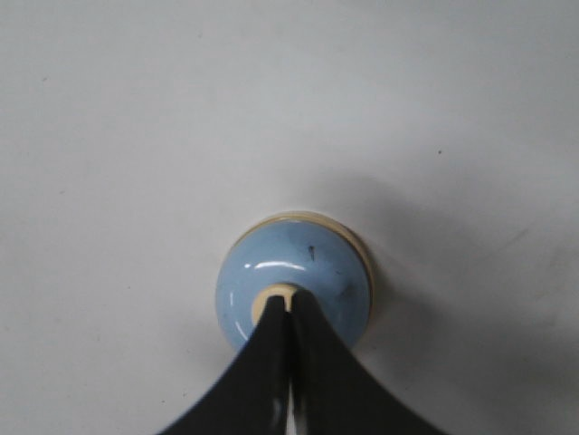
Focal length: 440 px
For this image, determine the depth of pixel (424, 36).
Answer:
18.1 cm
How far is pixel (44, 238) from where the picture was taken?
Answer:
20.6 cm
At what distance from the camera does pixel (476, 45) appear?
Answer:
17.8 cm
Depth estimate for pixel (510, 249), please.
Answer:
17.8 cm
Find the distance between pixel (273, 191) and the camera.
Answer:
19.1 cm
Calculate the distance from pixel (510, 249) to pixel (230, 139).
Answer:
12.3 cm
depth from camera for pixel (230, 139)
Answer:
19.3 cm
